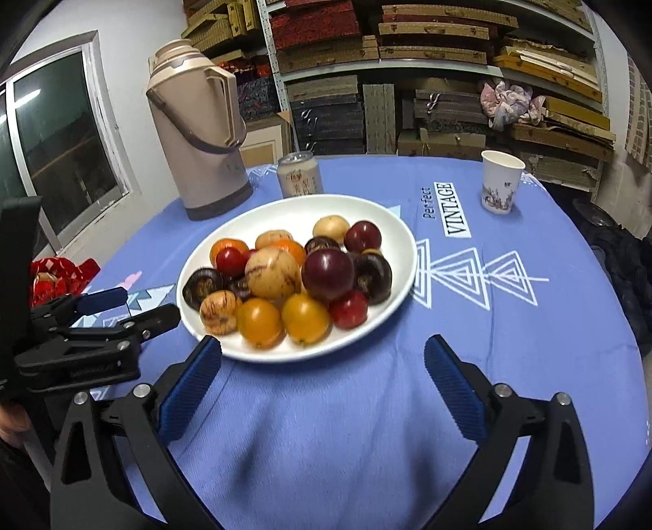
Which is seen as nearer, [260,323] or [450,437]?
[450,437]

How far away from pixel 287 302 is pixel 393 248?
0.133 metres

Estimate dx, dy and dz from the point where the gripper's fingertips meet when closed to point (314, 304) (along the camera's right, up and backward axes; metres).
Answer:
(-0.007, 0.009, -0.056)

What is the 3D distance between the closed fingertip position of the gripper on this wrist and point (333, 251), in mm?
69

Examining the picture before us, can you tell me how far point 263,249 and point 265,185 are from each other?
1.212ft

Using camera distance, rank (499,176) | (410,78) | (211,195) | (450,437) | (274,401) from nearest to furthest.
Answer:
(450,437) → (274,401) → (499,176) → (211,195) → (410,78)

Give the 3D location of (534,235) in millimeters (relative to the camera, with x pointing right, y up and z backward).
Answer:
(299, 46, -256)

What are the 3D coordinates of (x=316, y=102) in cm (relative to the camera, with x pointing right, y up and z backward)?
(-3.4, 88.5, -112.7)

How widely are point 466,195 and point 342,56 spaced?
105.9 centimetres

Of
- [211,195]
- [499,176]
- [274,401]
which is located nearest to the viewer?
[274,401]

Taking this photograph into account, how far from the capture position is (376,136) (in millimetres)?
1178

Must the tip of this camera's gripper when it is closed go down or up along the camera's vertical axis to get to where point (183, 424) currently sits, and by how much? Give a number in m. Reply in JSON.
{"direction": "down", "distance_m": 0.020}

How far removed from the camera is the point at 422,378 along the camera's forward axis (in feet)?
0.542

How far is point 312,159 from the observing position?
343 mm

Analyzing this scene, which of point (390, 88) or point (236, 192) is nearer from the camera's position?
point (236, 192)

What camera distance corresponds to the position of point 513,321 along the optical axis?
0.584ft

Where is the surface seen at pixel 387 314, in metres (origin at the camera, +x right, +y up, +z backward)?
(0.047, -0.034, -0.175)

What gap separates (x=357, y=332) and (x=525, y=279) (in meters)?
0.206

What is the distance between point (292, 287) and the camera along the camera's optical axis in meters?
0.200

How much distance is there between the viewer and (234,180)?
45.0 cm

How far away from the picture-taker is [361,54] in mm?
859

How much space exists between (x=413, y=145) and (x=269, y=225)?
1100 millimetres

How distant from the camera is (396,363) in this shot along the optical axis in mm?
180

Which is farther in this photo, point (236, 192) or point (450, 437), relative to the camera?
point (236, 192)

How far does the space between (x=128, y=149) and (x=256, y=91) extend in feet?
2.696

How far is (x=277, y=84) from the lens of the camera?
108.7 centimetres

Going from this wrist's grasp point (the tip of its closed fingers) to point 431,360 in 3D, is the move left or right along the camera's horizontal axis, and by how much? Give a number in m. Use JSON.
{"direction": "right", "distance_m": 0.049}
